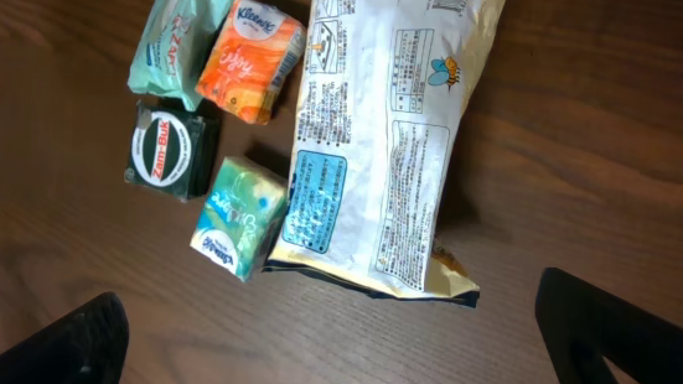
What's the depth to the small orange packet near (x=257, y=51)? Approximately 260 millimetres.
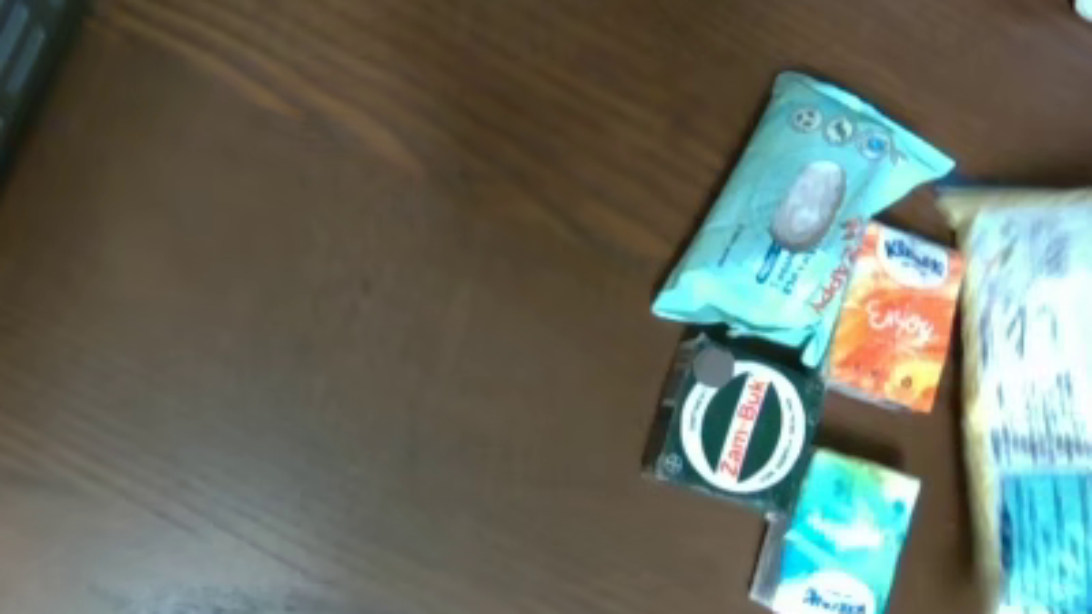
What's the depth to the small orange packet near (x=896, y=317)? Approximately 379 millimetres.
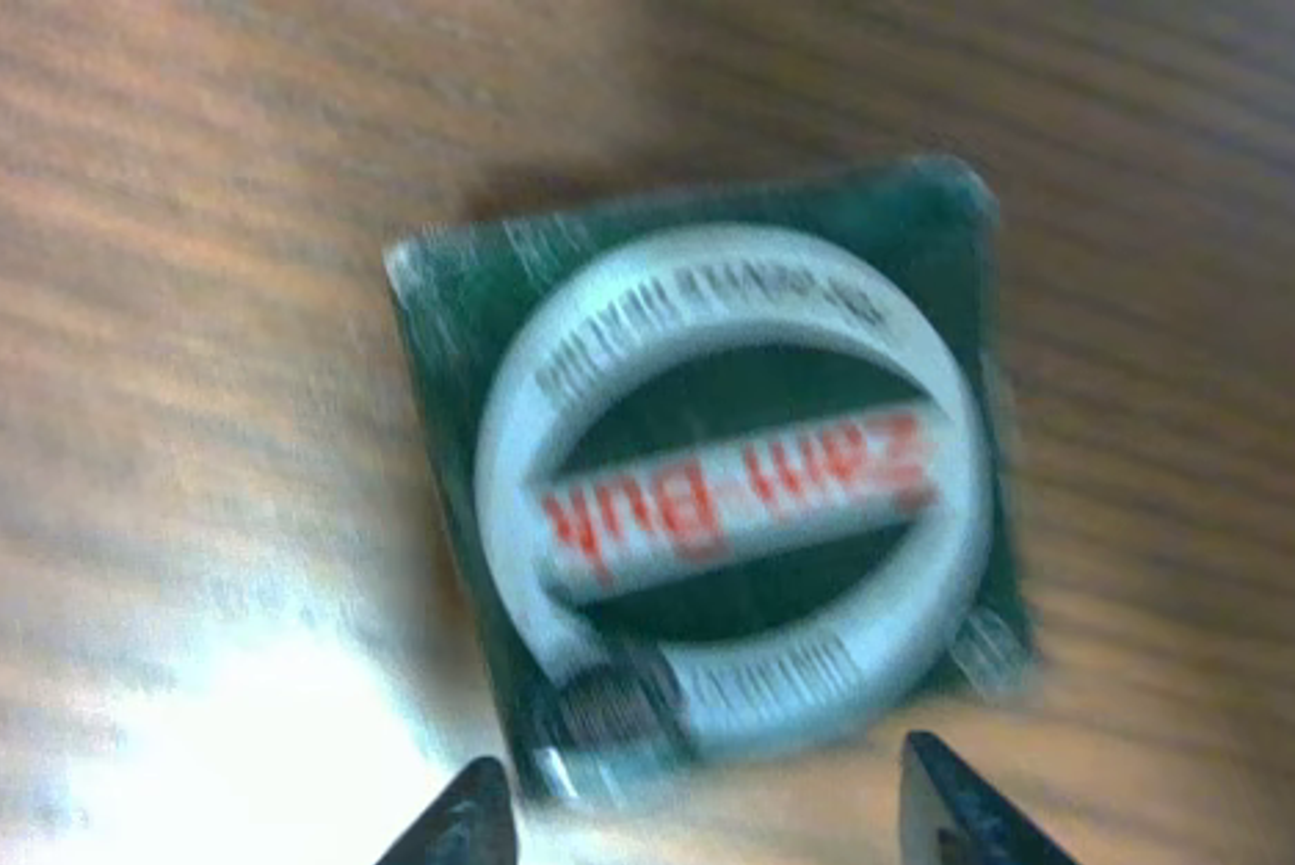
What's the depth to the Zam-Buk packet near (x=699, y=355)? Approximately 95 millimetres.
